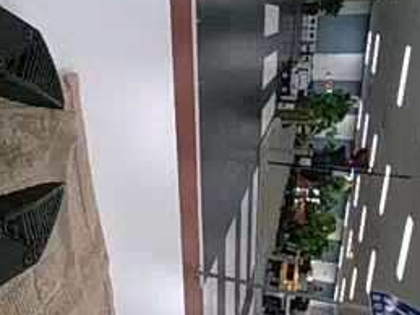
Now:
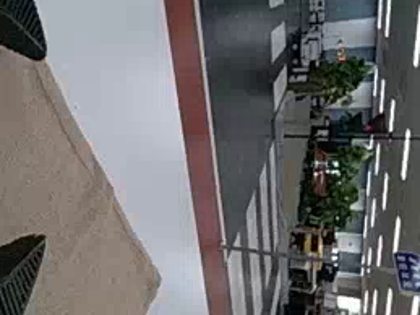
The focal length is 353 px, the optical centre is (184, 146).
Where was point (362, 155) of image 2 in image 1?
[342, 185]
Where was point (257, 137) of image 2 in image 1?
[242, 162]
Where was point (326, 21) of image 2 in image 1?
[316, 53]
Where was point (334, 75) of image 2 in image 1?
[321, 106]
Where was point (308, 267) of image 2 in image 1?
[283, 295]
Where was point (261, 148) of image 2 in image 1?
[246, 173]
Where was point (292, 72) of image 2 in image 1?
[281, 99]
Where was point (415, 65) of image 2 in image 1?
[399, 105]
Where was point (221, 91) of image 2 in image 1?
[211, 115]
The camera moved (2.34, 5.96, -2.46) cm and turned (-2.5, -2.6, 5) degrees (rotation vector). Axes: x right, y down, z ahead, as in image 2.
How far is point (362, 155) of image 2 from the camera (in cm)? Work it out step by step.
In image 1: (342, 185)
Lens distortion: small
With the camera's turn undone = (342, 185) rotated by (2.5, 2.6, -5) degrees = (363, 155)
Parallax in x = 363 - 362 = 1 px, too small to triangulate
Estimated depth ~ 1285.0 cm
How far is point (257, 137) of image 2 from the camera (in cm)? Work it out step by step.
In image 1: (242, 162)
Lens distortion: small
With the camera's turn undone = (242, 162) rotated by (2.5, 2.6, -5) degrees = (259, 141)
Parallax in y = 141 - 137 = 4 px, too small to triangulate
Estimated depth ~ 522.8 cm
